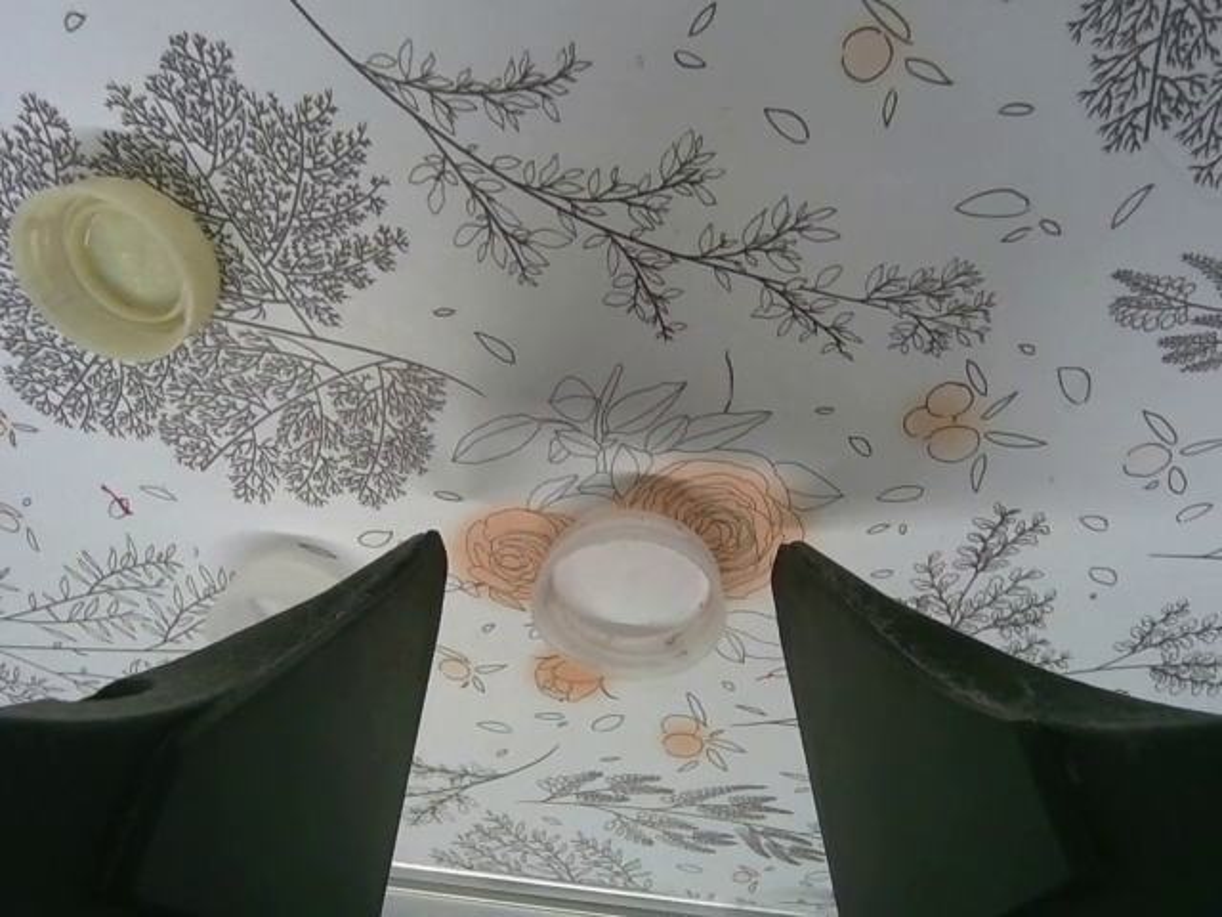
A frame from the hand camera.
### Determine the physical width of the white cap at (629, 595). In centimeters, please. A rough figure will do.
Around 4 cm across.

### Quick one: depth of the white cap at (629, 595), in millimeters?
164 mm or so.

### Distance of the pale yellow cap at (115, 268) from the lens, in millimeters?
I'd estimate 137 mm.

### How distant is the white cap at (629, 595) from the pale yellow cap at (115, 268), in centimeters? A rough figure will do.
About 12 cm.

